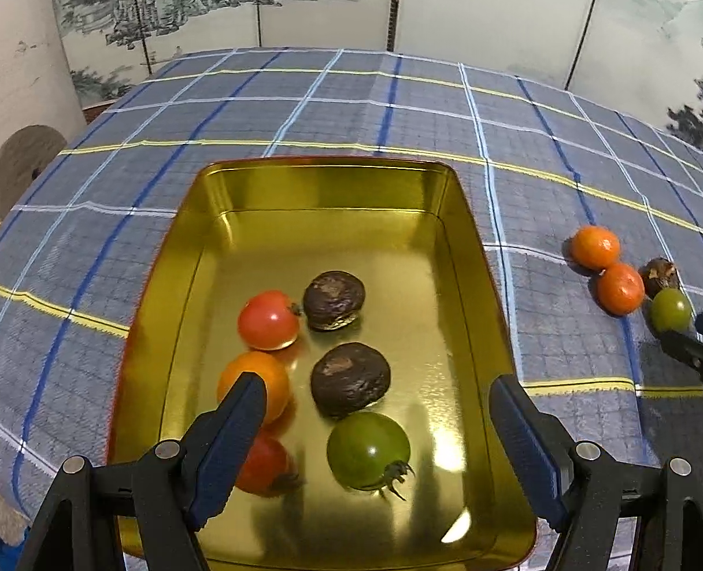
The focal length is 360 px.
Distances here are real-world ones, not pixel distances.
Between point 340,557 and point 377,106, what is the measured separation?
16.49 inches

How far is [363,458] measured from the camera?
0.133m

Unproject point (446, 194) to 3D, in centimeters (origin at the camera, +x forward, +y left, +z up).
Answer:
(23.8, -6.6, 6.4)

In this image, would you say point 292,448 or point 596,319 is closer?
point 292,448

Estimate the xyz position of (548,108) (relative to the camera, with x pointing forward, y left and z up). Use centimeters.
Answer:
(42.0, -28.9, 26.4)

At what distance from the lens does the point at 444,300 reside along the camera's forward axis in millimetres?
218

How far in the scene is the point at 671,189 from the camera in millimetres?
326

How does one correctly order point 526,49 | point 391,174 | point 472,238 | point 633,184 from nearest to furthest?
point 472,238
point 391,174
point 633,184
point 526,49

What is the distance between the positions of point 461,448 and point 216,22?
1321 mm

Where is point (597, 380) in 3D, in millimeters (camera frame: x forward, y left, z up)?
(175, -151, -60)

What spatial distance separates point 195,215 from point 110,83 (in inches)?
59.49

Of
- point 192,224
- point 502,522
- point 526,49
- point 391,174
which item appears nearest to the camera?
point 502,522

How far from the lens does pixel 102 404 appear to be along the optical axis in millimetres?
170

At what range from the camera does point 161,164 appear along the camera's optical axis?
12.16 inches

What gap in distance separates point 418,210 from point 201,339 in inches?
7.02

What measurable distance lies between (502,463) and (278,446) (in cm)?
10.7

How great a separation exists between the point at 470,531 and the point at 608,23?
1.053 m

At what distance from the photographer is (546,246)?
24.8 centimetres

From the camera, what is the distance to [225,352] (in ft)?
0.640

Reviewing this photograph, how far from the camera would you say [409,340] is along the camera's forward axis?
0.202 meters

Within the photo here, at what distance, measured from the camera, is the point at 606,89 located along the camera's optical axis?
2.191 ft

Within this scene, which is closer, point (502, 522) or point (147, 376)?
point (502, 522)
